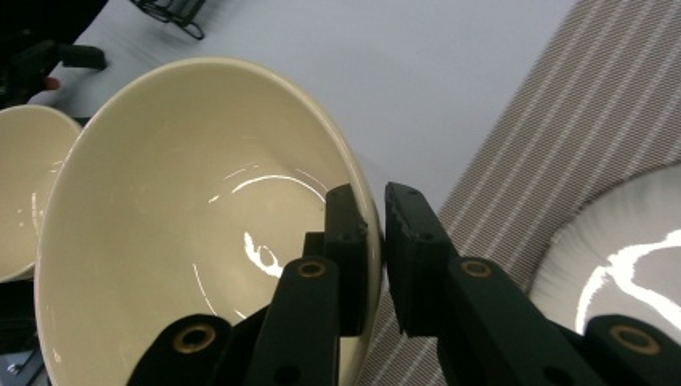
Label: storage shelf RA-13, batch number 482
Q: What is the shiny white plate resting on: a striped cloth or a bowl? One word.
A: Cloth
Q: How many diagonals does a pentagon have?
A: A pentagon has five diagonals.
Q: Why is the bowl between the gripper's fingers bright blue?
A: It isn't blue; the bowl is cream-coloured.
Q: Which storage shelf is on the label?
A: Shelf RA-13
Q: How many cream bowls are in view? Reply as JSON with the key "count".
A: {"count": 2}
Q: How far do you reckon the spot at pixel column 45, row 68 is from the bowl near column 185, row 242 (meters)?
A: 0.331 m
